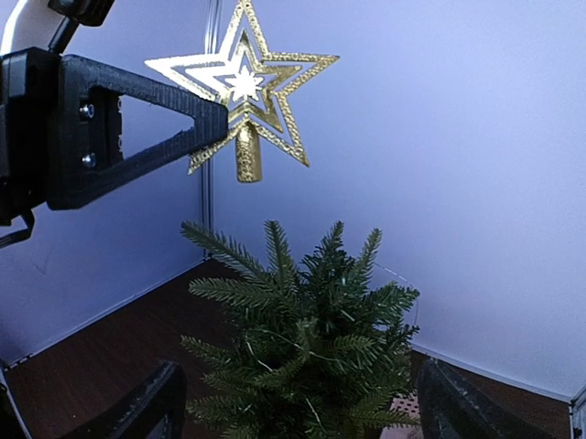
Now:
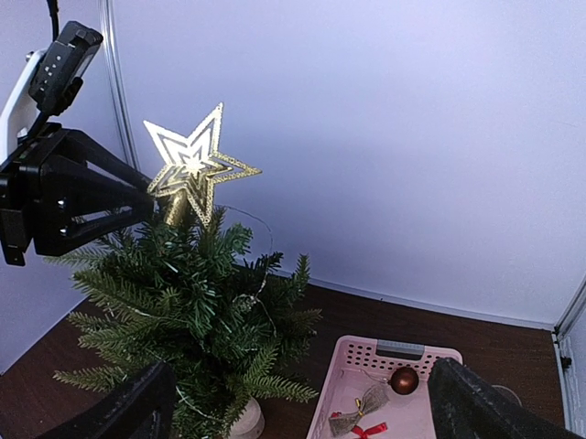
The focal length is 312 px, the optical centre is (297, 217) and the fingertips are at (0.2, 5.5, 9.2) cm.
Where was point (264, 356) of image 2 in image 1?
[379, 392]
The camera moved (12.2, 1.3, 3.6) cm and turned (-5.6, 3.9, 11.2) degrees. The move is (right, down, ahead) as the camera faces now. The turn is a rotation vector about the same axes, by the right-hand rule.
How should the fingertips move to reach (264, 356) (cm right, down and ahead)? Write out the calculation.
In image 1: (379, 392)
Lens distortion: too large to triangulate
Depth ≈ 24.6 cm
Right of the camera ≈ -2.8 cm
Down from the camera ≈ 11.8 cm
Offset = (right, down, depth) - fingertips = (-2.8, 11.8, 24.6) - (0.2, 5.5, 9.2) = (-3.0, 6.3, 15.4) cm
Is that point where the fingertips would close? no
